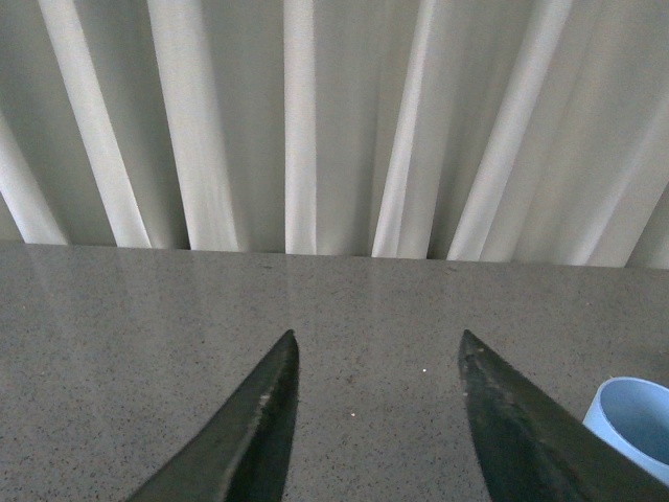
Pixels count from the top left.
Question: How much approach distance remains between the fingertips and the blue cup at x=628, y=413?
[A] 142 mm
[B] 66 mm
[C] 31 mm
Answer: [A]

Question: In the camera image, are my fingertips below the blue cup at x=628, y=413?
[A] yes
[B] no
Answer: [B]

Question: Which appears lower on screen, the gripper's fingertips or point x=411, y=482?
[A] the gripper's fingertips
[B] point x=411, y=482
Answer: [B]

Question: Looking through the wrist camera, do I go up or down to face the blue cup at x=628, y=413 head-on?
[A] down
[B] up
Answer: [A]

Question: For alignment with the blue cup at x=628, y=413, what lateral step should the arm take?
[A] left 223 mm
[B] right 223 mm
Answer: [B]

